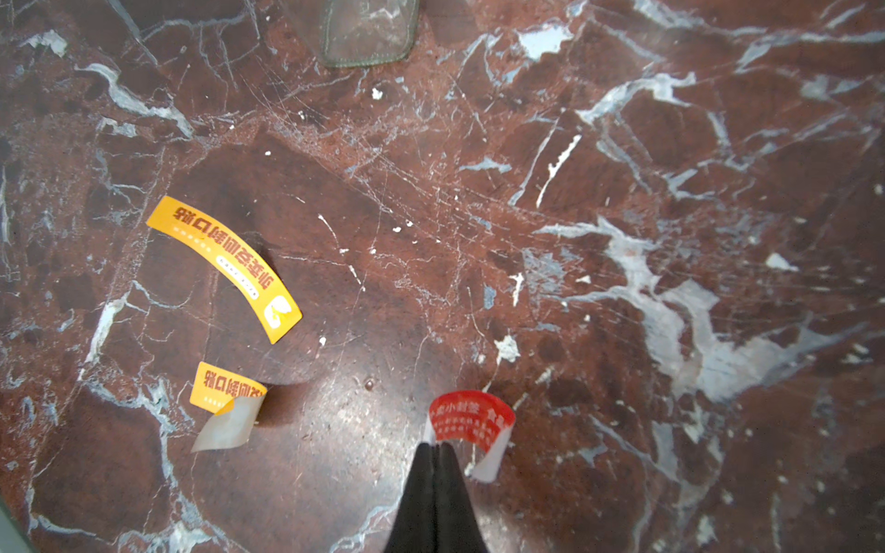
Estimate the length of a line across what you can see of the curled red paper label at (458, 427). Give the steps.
True span ≈ 3.1 cm
Edge pixels: (427, 417), (507, 445)
Span in the image = √((507 − 427)² + (445 − 417)²) = 85 px
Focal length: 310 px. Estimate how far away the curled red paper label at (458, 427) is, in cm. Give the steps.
Distance from the camera = focal length × true span ÷ span in the image = 310 × 3.1 ÷ 85 = 11.3 cm
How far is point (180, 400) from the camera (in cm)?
15.9
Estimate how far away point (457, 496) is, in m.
0.071
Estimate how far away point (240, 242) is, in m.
0.150
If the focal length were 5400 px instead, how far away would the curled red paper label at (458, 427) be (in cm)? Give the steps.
Distance from the camera = focal length × true span ÷ span in the image = 5400 × 3.1 ÷ 85 = 196.9 cm
